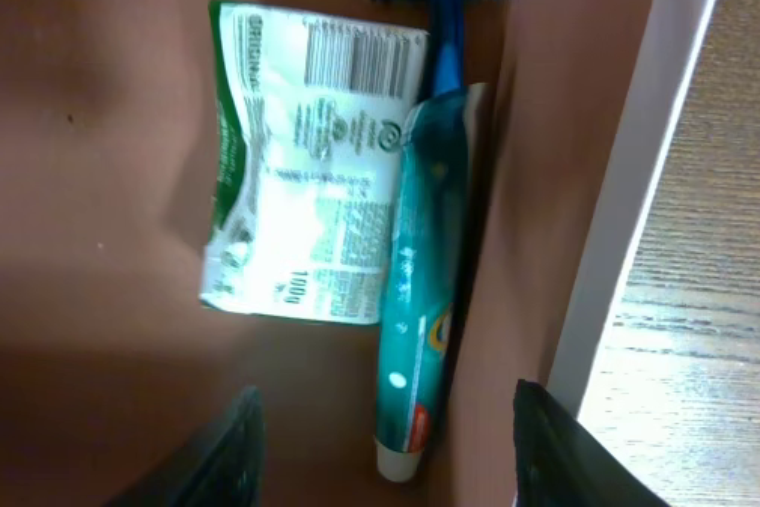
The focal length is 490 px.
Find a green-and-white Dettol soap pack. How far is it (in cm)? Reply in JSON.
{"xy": [318, 71], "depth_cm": 12.2}
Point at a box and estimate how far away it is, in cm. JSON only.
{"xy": [56, 152], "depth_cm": 15.6}
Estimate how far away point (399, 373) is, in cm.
15.7
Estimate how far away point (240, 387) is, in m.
0.19
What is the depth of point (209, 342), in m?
0.18
